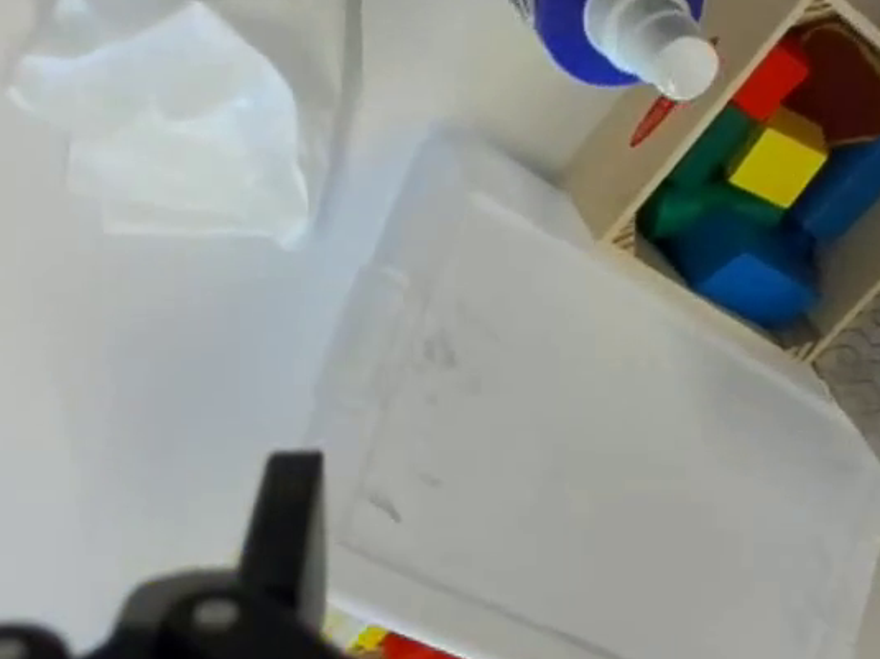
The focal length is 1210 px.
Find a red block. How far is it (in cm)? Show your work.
Location: (780, 73)
Edge pixels: (743, 112), (800, 51)
Size in pixels = √((800 - 743)² + (112 - 51)²) = 83 px
Actual size ≈ 3.3 cm
Distance from the camera = focal length · actual size / size in pixels = 1210 · 3.3 / 83 = 48.1 cm
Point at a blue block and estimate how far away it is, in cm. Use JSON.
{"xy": [861, 171], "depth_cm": 55.5}
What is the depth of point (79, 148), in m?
0.48
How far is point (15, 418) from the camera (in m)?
0.57
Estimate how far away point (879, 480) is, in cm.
65.4
